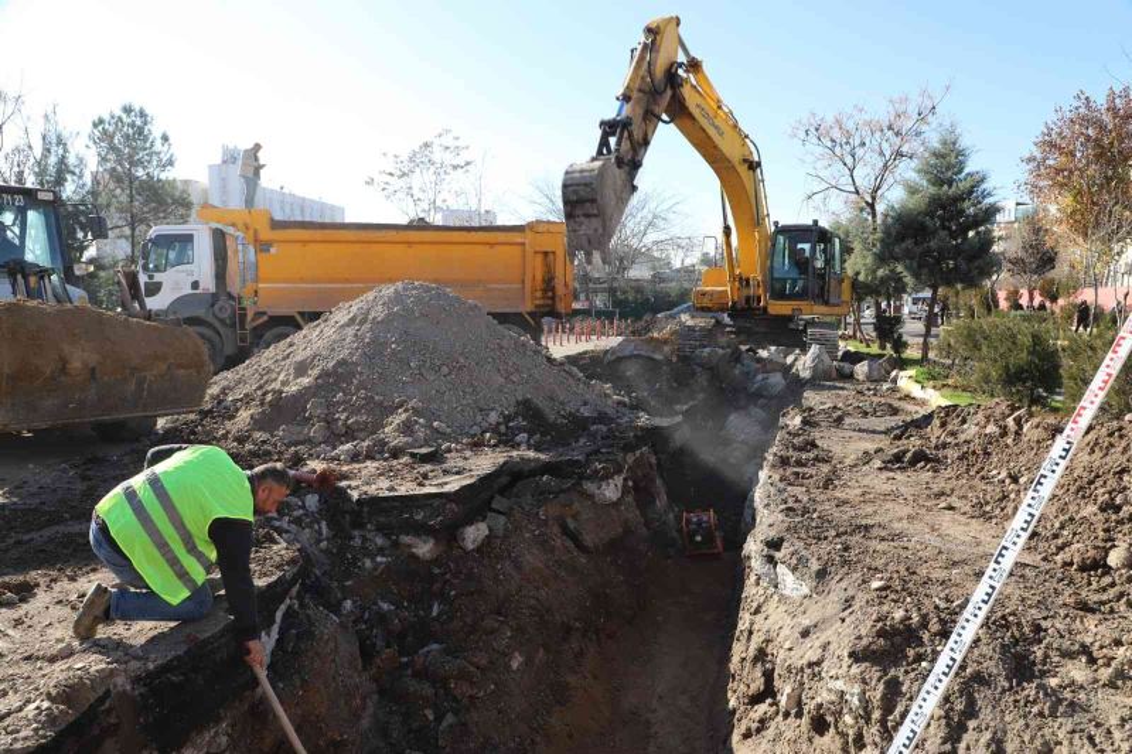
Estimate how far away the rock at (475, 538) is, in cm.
568.9
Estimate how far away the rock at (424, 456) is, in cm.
682.4
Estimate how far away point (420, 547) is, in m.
5.496
